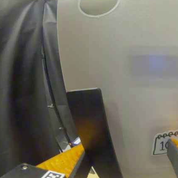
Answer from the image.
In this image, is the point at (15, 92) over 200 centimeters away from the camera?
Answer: No
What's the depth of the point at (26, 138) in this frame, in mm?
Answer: 757
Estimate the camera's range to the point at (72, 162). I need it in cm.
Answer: 10.6
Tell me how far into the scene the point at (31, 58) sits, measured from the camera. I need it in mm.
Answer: 849
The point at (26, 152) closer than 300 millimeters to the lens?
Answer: No
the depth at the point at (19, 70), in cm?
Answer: 75.3
